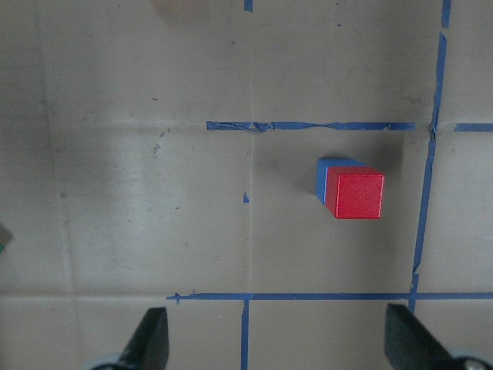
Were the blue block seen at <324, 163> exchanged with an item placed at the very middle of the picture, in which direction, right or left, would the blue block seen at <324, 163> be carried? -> left
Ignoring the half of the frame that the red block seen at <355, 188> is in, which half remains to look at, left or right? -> left
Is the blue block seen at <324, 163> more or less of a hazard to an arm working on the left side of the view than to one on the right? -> less
